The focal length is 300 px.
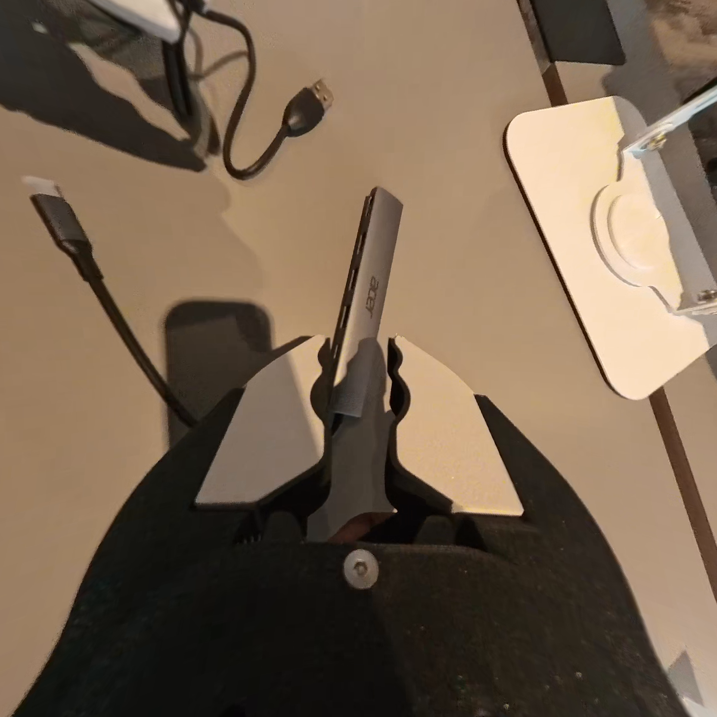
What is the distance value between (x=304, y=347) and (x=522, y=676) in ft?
0.322

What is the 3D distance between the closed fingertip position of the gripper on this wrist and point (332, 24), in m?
0.205

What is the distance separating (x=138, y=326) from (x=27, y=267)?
0.048 m

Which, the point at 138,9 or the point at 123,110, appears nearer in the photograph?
the point at 138,9

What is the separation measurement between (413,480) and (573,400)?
0.193m

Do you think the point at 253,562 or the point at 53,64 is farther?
the point at 53,64

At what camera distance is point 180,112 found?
151 millimetres

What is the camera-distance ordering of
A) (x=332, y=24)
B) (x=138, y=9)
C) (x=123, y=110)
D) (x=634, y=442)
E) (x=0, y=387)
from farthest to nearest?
(x=634, y=442), (x=332, y=24), (x=123, y=110), (x=0, y=387), (x=138, y=9)

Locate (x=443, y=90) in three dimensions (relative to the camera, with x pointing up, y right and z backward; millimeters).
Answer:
(184, 58, -207)

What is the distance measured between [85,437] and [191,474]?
0.316 feet

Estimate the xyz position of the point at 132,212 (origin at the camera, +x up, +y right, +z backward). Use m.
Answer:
(0.069, -0.107, -0.142)

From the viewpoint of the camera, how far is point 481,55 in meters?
0.222

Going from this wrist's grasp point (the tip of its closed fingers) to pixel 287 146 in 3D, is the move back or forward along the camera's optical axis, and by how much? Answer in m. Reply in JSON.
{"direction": "forward", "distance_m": 0.024}

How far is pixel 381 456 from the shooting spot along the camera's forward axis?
6.42 inches

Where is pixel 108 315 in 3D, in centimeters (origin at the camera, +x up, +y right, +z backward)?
(1.9, -11.0, -13.3)

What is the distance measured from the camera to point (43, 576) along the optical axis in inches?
4.61

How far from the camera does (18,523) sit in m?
0.117

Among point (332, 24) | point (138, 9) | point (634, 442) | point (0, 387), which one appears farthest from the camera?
point (634, 442)

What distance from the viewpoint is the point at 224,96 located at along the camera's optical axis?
162 millimetres

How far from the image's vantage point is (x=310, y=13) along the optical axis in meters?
0.184

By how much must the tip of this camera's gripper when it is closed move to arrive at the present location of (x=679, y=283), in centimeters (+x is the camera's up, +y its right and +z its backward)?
(5.3, 25.9, -9.9)

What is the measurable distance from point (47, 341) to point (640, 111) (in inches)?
18.26

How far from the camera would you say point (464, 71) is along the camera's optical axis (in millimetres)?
215

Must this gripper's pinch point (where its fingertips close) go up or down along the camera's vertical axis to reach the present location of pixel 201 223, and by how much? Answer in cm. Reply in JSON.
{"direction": "up", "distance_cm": 5.9}

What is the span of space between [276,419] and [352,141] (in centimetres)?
17.8

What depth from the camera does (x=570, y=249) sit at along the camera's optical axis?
0.718 feet

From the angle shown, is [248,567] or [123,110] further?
[123,110]
